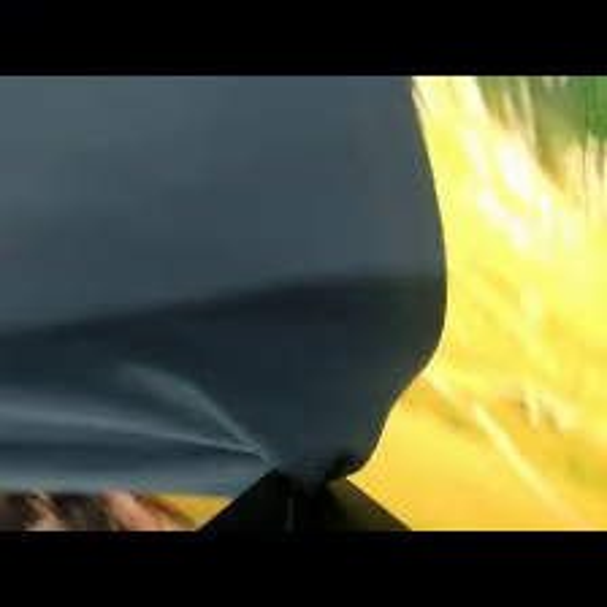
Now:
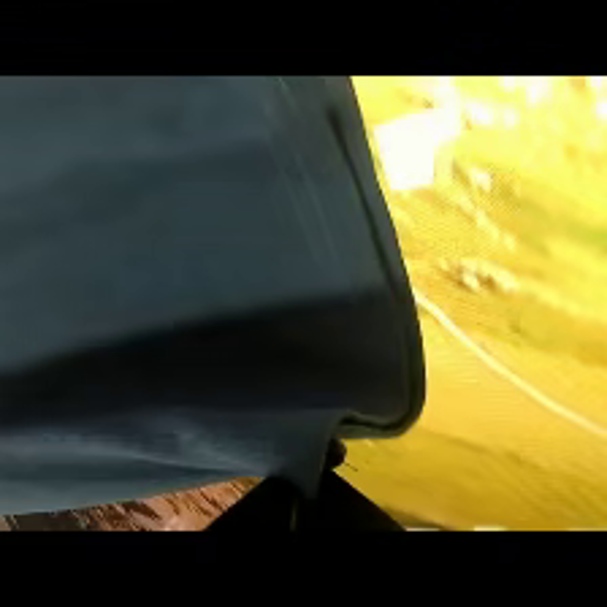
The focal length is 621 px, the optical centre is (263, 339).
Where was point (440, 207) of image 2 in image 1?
moved
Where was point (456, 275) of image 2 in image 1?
moved
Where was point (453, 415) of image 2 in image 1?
[406, 446]
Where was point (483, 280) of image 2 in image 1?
moved
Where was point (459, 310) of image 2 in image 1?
moved
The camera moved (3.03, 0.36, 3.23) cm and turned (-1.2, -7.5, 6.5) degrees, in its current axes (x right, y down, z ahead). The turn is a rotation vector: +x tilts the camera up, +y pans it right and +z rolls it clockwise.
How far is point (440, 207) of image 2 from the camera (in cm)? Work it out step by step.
Match in image 1: it moved, so can't triangulate
Depth ≈ 18.3 cm
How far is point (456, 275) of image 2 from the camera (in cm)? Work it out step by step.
Match in image 1: it moved, so can't triangulate
Depth ≈ 19.1 cm
